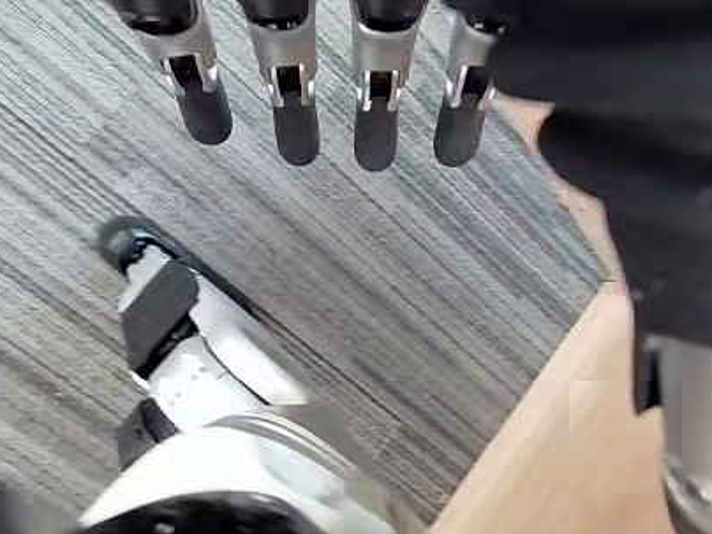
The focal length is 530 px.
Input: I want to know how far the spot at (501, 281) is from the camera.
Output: about 69.0 cm
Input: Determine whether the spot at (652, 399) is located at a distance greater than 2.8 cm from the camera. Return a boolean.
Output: true
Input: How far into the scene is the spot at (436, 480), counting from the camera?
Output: about 67.8 cm
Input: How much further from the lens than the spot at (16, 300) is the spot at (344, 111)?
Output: about 8.2 cm
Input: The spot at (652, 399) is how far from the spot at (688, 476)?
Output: about 1.0 cm
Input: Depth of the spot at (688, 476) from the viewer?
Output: about 6.3 cm
